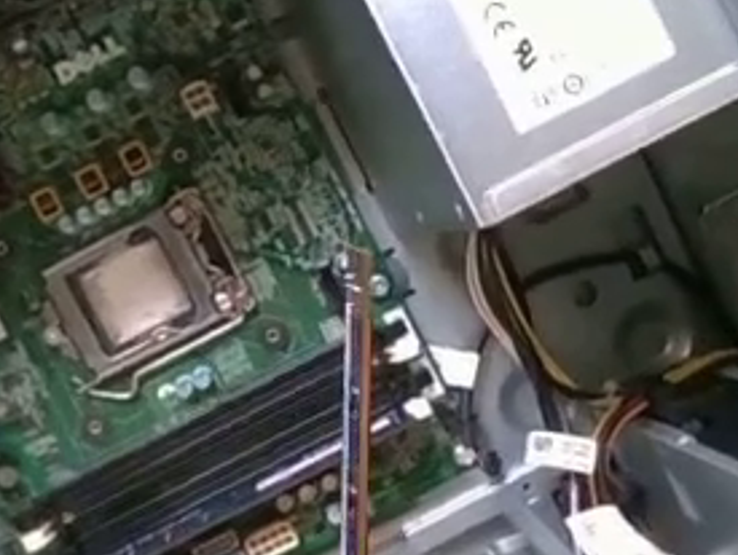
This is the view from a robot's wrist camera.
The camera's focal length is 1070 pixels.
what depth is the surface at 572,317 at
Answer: 41.9 cm
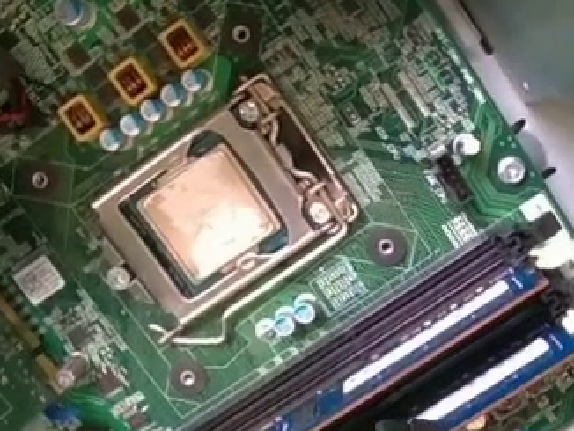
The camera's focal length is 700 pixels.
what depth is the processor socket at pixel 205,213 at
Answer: 20.8 cm
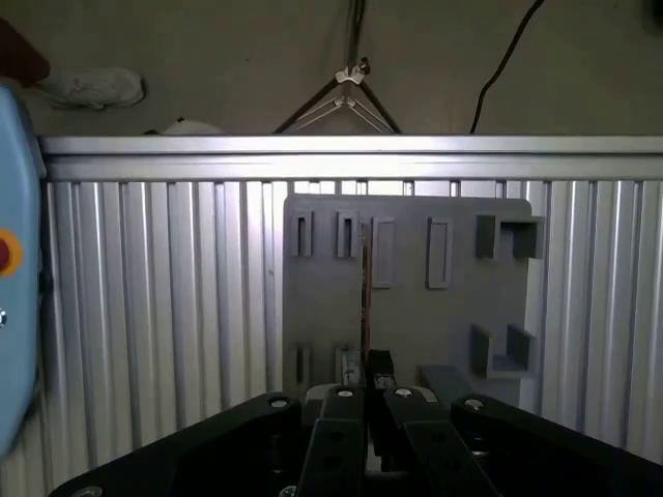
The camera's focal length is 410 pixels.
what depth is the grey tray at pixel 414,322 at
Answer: 34.6 cm
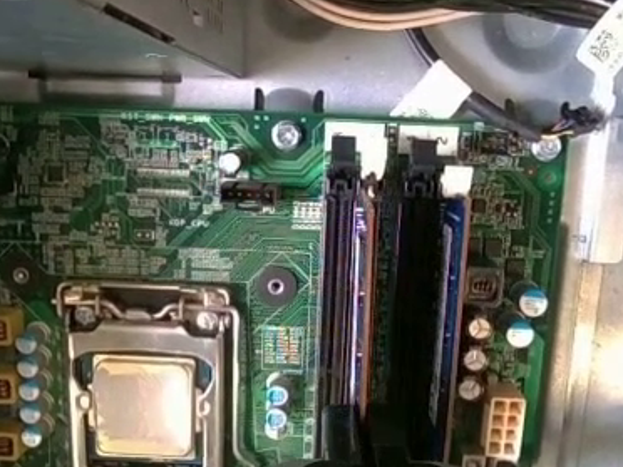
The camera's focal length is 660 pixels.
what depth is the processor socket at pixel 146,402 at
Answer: 19.4 cm
